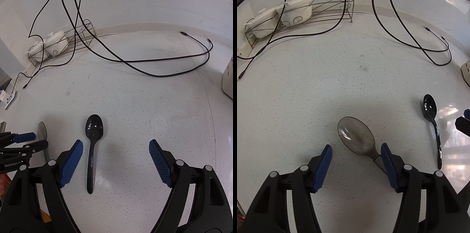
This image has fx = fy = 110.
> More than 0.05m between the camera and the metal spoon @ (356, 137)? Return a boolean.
true
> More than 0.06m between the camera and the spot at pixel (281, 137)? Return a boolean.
true
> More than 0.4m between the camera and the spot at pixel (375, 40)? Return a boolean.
false
